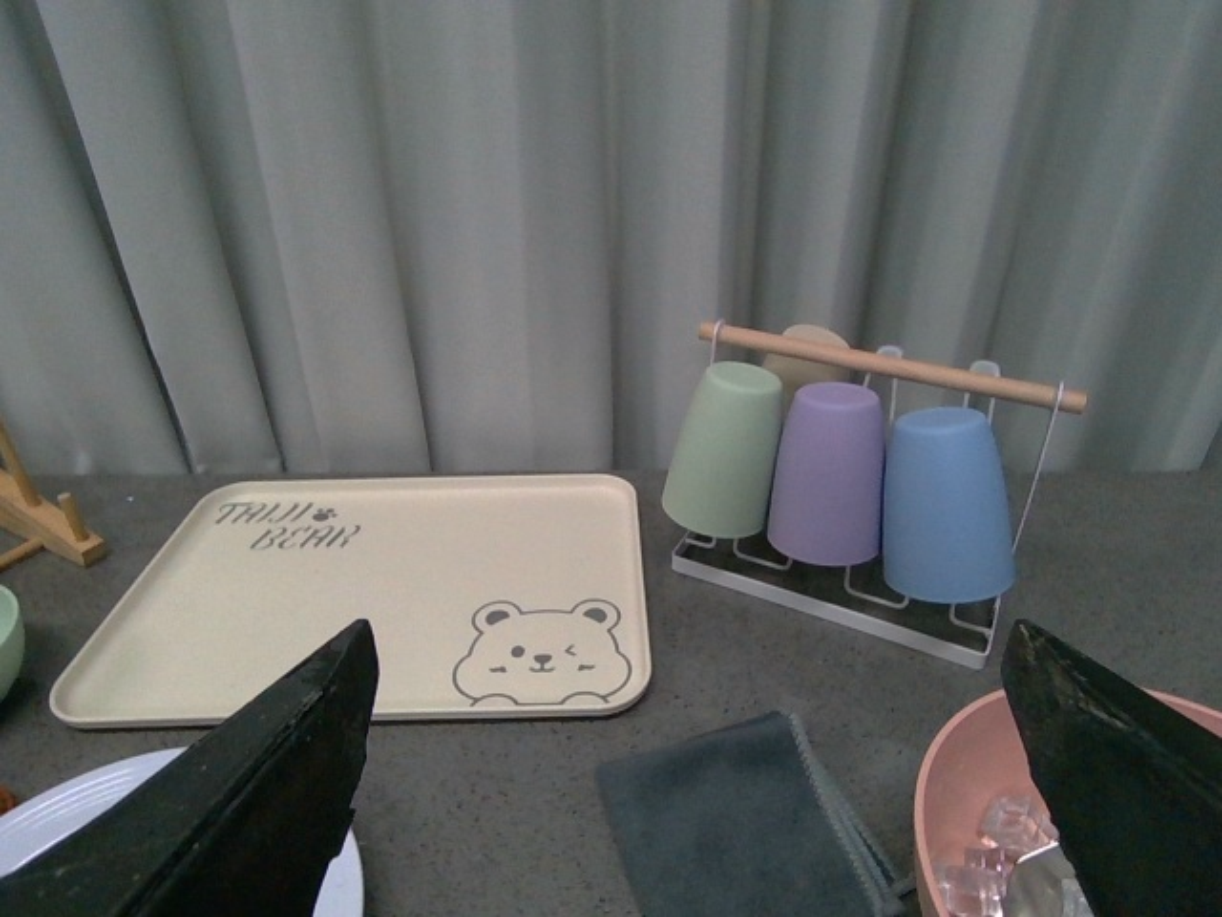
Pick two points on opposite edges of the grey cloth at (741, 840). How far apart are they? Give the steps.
Actual size ≈ 12.2 cm
Edge pixels: (627, 876), (850, 808)
Size in pixels = sqrt((850 - 627)^2 + (876 - 808)^2) = 233 px
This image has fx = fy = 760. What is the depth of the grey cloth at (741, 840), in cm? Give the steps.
Depth = focal length * actual size / size in pixels = 760 * 12.2 / 233 = 39.8 cm
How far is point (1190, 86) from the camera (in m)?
0.560
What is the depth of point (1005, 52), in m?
0.557
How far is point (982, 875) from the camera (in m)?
0.331
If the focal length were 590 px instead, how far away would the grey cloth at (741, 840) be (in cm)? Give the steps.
Depth = focal length * actual size / size in pixels = 590 * 12.2 / 233 = 30.9 cm
